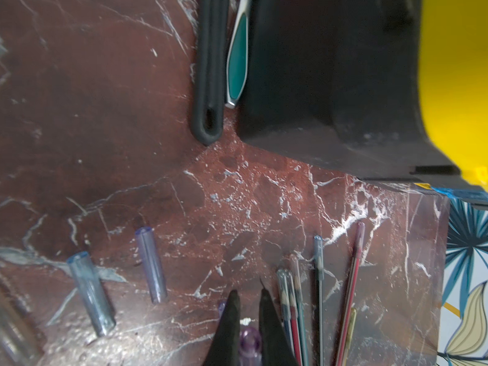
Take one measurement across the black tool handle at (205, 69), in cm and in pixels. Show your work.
Physical span: about 2.2 cm
Opposite edges: (194, 69), (225, 71)
Span in the image = sqrt((225 - 194)^2 + (71 - 69)^2) = 31 px
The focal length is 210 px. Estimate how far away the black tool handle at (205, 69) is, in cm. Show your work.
Distance from the camera = focal length * physical span / span in the image = 210 * 2.2 / 31 = 14.9 cm
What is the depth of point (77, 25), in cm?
11.7
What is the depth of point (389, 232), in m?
0.36
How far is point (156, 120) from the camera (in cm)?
14.2
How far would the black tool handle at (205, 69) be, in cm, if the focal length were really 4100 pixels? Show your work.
Distance from the camera = focal length * physical span / span in the image = 4100 * 2.2 / 31 = 291.0 cm
